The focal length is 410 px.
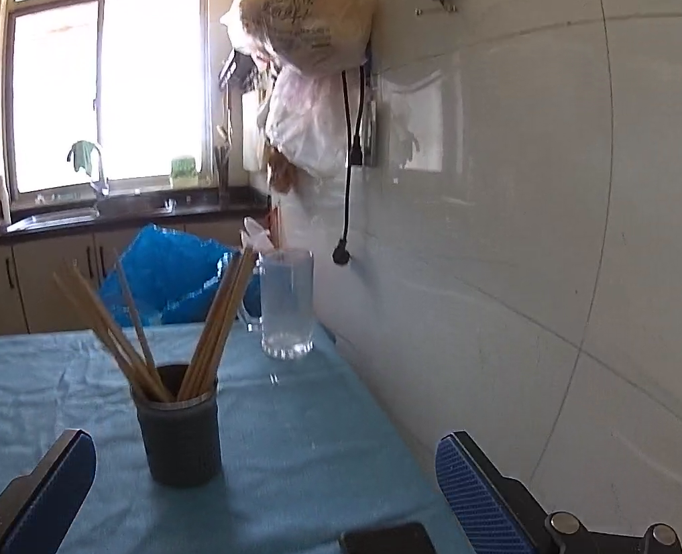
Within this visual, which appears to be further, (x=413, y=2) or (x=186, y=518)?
(x=413, y=2)

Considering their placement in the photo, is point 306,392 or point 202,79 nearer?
point 306,392

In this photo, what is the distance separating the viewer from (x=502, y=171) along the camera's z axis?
42.5 centimetres

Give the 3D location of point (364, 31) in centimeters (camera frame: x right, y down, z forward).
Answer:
(5.8, -41.7, 61.2)

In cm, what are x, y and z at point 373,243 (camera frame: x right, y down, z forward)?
(6.1, -6.1, 75.4)

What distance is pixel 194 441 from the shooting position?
1.055ft

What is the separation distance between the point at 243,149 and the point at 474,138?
1.576 meters

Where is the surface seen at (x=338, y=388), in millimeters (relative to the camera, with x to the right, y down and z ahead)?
(-1, 147, 535)

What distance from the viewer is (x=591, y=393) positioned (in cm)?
31.8

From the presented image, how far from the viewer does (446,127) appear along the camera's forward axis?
510 mm

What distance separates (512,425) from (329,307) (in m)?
0.637

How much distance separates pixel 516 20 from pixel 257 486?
0.546 m

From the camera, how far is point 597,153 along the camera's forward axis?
0.300 meters

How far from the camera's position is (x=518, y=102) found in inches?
15.08

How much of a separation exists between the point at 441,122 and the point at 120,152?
1921 millimetres

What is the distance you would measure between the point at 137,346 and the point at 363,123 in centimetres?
55.2

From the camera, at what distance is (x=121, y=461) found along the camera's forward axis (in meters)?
0.348

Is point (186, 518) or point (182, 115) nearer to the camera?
point (186, 518)

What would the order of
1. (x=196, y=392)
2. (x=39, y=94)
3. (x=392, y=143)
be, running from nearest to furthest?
1. (x=196, y=392)
2. (x=392, y=143)
3. (x=39, y=94)

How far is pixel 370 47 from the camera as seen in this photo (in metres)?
0.664

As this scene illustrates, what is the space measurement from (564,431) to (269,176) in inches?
41.63

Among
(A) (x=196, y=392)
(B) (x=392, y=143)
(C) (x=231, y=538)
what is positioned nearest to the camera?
(C) (x=231, y=538)

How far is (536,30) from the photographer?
0.330 meters
